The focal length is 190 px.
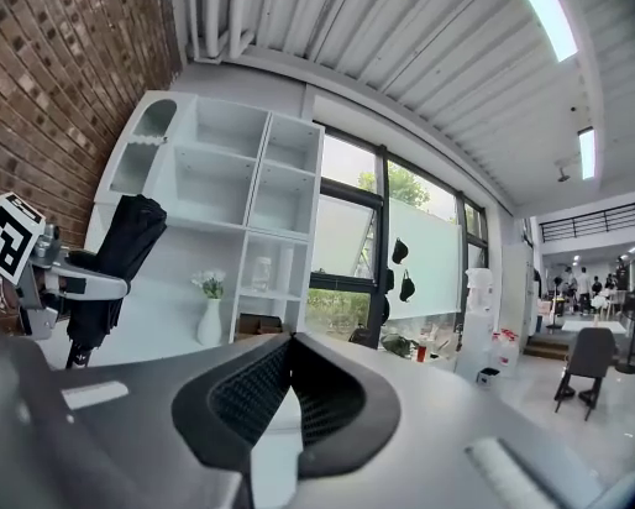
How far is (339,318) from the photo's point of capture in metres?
1.629

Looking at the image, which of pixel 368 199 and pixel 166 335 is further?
pixel 368 199

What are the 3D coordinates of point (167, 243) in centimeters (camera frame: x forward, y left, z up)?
(78.7, 77.3, 4.7)

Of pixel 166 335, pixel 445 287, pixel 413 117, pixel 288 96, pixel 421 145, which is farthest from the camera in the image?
pixel 445 287

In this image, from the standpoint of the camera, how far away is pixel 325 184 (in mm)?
1522

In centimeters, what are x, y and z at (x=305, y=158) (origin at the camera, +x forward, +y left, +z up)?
(105.1, 6.2, 58.1)

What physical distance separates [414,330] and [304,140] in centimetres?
213.0

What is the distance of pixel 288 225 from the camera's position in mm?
1026

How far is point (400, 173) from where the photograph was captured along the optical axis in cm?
199.9

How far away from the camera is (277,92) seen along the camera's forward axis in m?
1.145

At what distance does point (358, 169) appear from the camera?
176.4cm

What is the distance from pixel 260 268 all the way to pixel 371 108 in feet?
5.689

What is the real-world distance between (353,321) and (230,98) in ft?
6.874

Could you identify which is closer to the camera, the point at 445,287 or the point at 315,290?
the point at 315,290

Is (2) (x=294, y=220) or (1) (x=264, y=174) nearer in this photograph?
(1) (x=264, y=174)

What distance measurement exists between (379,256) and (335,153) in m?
1.056

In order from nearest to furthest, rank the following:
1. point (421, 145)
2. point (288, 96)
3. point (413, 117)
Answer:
1. point (288, 96)
2. point (413, 117)
3. point (421, 145)

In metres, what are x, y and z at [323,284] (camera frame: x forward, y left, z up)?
(1.478, -0.046, -0.240)

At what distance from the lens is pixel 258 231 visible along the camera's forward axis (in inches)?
28.41

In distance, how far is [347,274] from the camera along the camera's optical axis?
5.429ft

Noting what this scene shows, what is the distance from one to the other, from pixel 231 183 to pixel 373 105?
1474 millimetres

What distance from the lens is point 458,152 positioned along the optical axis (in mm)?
1873

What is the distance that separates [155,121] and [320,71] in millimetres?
1331
